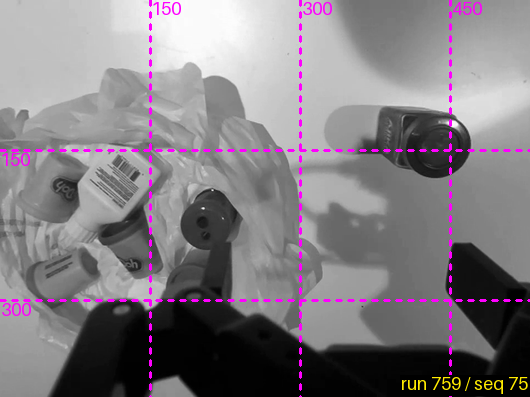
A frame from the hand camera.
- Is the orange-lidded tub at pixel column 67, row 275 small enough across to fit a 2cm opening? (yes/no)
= no
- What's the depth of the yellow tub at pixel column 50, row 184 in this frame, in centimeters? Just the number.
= 37.9
